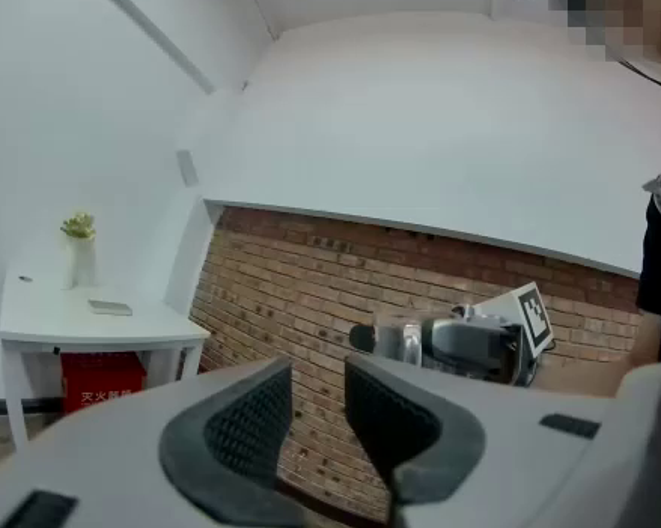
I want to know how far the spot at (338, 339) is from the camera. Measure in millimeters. 970 mm
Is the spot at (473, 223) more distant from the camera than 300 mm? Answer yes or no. Yes
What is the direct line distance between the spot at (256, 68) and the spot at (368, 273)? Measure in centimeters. 176.4 cm
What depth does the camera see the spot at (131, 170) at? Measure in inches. 35.1 in
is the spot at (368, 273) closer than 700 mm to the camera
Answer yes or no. No
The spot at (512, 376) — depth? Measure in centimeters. 15.7 cm
